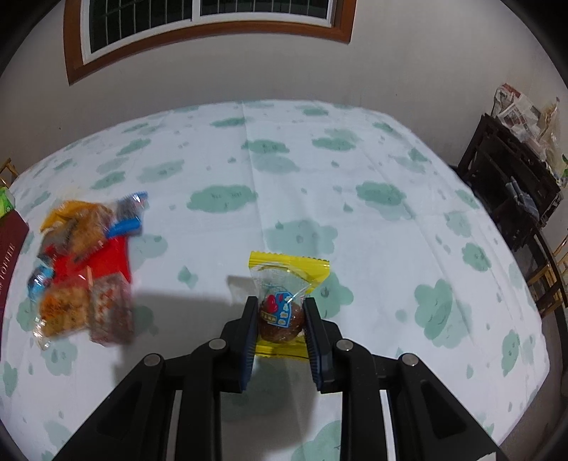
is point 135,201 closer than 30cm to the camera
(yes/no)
yes
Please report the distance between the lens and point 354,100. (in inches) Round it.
Around 40in.
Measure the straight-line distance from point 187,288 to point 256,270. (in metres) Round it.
My estimate is 0.07m.
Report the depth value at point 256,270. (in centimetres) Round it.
12cm or so.
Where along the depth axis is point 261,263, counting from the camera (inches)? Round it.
That's 5in.
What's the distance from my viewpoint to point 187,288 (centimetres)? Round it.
15cm, roughly.
